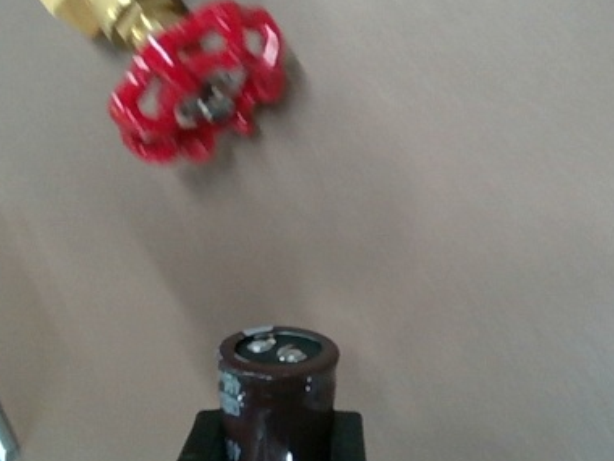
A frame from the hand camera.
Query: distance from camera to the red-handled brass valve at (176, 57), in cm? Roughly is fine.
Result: about 15 cm
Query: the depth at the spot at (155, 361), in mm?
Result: about 220 mm
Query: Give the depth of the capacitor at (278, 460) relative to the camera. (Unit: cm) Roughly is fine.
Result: about 15 cm
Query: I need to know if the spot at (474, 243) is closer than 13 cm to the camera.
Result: no
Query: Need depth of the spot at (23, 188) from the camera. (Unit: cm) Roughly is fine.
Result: about 22 cm
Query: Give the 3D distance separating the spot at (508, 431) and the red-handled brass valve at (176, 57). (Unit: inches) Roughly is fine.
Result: about 6 in
